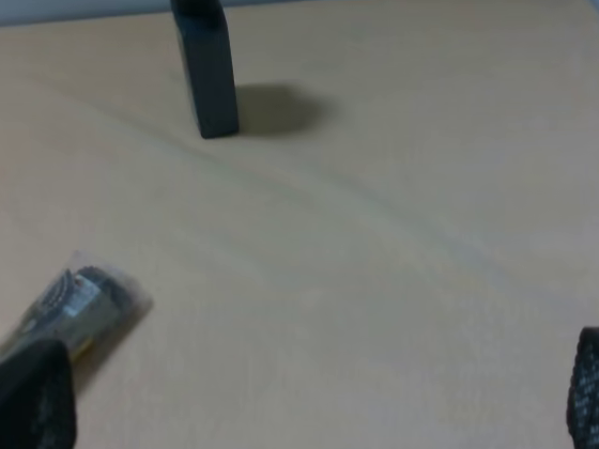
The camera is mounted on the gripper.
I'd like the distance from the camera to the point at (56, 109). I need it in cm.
about 56.4 cm

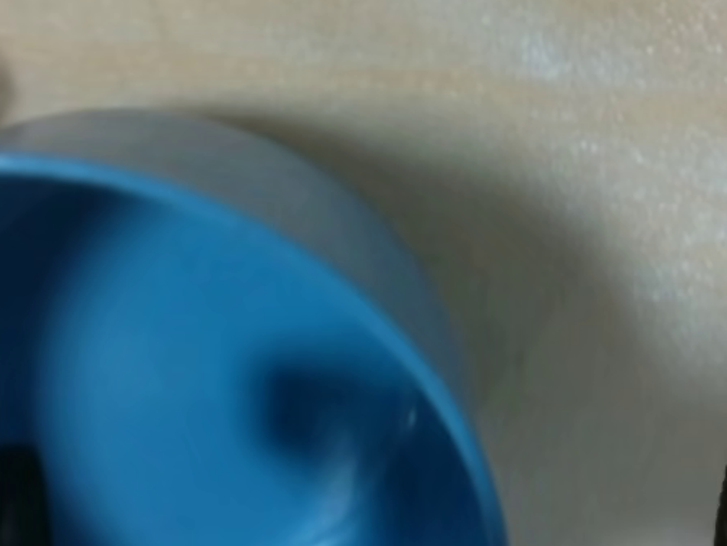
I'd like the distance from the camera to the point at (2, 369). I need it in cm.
about 16.3 cm

